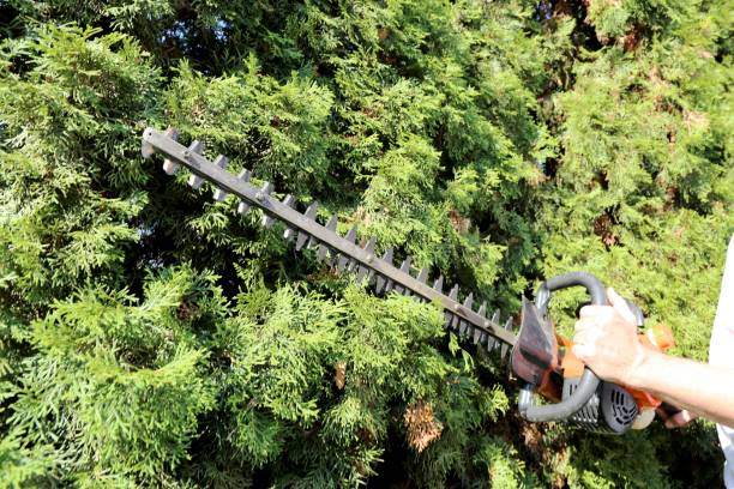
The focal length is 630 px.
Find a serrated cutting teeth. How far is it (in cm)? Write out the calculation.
Location: (331, 239)
Endpoints: (144, 134), (511, 343)
Apparent span = √((511 - 144)² + (343 - 134)²) = 422 px
Physical span ≈ 62.7 cm
Depth = focal length × physical span / apparent span = 630 × 62.7 / 422 = 93.6 cm
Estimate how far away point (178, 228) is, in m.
0.972
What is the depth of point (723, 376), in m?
0.705
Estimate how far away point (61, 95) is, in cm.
81.9
